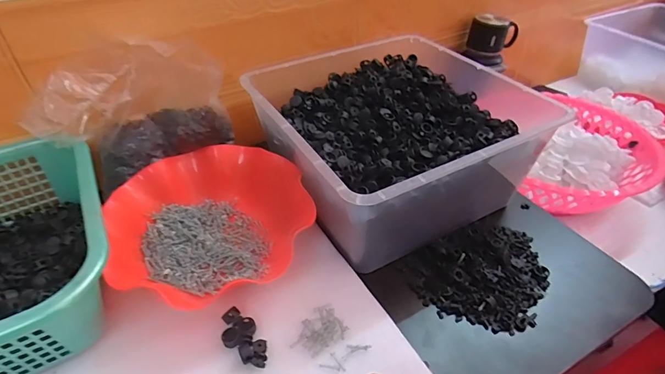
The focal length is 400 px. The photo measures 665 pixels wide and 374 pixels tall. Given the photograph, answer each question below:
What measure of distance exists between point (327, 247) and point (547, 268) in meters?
0.25

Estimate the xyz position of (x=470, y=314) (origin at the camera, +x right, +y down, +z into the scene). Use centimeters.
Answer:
(14.1, 12.9, 40.7)

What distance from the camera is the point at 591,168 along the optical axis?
62.6cm

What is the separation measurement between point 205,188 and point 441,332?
32.9 cm

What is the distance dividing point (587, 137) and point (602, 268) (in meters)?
0.26

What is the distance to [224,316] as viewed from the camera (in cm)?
39.7

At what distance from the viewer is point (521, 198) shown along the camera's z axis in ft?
1.77

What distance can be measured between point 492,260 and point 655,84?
28.17 inches

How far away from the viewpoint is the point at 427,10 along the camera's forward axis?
2.290 feet

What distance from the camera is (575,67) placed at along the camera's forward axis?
930 mm

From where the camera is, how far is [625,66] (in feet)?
3.06

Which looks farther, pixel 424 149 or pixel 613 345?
pixel 613 345

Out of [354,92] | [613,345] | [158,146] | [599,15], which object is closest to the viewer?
[158,146]

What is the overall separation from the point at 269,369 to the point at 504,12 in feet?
2.60

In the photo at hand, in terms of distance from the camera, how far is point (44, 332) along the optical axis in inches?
12.82

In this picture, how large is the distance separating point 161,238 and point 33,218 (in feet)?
0.60

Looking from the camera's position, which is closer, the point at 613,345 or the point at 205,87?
the point at 205,87

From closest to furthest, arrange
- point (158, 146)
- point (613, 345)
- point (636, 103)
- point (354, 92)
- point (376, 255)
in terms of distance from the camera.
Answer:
point (376, 255) → point (158, 146) → point (354, 92) → point (636, 103) → point (613, 345)

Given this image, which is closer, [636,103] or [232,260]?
[232,260]

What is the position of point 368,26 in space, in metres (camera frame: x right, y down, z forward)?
(0.059, -0.265, 0.659)

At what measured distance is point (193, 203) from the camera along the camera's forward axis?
20.29 inches

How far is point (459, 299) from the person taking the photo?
41.6cm

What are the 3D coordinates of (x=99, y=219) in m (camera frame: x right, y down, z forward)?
(-0.218, 0.031, 0.374)
